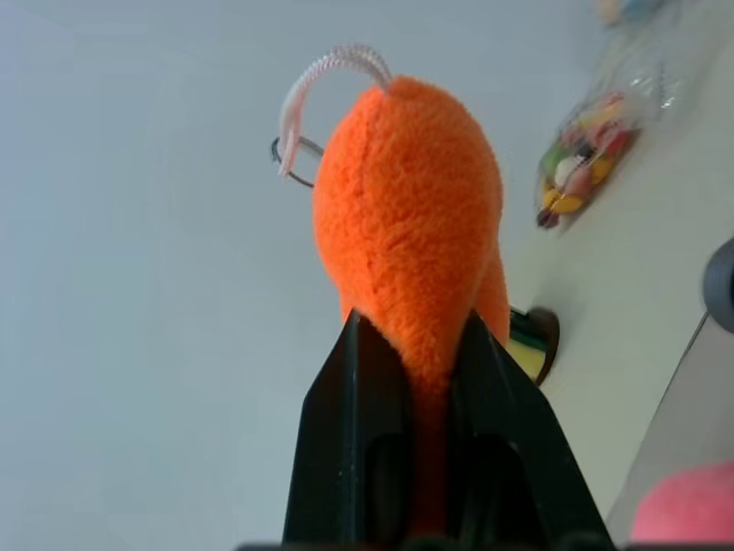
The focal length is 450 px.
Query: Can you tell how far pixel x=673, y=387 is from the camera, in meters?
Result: 0.264 meters
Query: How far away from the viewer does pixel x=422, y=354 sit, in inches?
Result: 2.7 inches
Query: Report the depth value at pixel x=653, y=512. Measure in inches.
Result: 7.0 inches
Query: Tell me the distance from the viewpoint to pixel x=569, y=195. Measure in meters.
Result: 0.460 meters
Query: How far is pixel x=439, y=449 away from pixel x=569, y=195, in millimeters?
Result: 451 millimeters
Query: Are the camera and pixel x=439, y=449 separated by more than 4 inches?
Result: no
